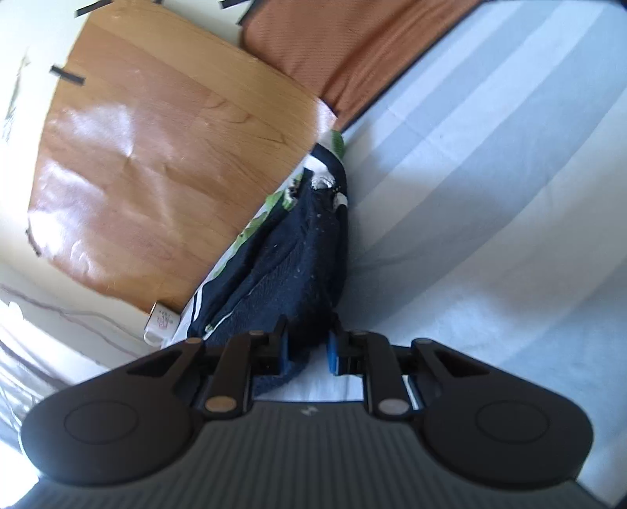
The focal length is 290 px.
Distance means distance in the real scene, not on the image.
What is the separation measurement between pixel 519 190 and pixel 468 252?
4.8cm

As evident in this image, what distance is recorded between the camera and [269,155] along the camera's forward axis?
55.0 cm

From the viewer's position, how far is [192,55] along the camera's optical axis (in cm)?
40.2

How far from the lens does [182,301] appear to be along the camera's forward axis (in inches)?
30.65

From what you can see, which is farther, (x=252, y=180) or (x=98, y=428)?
(x=252, y=180)

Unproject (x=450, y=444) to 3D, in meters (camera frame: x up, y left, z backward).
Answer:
(-0.037, -0.027, -0.042)

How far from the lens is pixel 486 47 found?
206 millimetres

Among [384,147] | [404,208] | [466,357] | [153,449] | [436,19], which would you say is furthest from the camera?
[436,19]

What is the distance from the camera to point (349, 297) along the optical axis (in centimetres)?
21.5

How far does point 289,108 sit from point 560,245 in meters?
0.495

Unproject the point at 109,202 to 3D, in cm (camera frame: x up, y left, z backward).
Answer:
(11.9, 47.5, -56.6)

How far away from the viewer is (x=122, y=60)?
0.382 meters

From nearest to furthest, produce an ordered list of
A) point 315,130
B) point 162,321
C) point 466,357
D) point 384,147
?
point 466,357, point 384,147, point 315,130, point 162,321

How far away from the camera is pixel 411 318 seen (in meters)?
0.159

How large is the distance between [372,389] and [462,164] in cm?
17.3

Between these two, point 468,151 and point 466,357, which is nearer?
point 466,357

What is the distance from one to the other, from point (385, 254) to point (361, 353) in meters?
0.124

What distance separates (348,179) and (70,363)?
3.525 feet

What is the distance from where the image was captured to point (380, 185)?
0.833ft

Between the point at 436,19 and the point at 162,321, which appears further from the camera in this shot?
the point at 162,321

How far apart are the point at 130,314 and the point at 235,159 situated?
2.144 feet

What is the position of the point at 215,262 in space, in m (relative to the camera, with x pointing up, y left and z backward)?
(-0.025, 0.238, -0.709)

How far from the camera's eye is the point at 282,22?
15.06 inches
